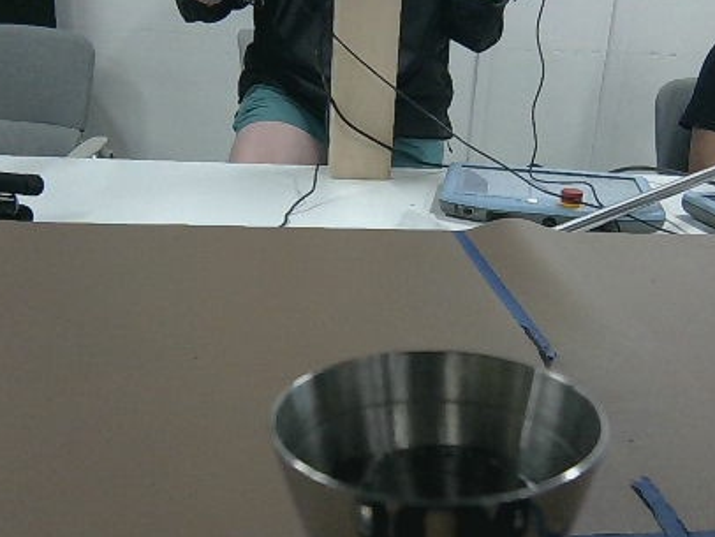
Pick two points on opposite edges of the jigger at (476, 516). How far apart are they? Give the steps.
True size ≈ 5.7 cm
Endpoints: (300, 516), (573, 516)
Apparent size = 573 - 300 = 273 px
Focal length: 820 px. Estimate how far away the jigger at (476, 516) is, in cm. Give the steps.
Distance = focal length · true size / apparent size = 820 · 5.7 / 273 = 17.1 cm
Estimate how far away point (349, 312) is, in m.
0.513
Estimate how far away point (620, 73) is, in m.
2.621
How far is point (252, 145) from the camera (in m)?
1.475
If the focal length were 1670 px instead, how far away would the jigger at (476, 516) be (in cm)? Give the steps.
Distance = focal length · true size / apparent size = 1670 · 5.7 / 273 = 34.9 cm
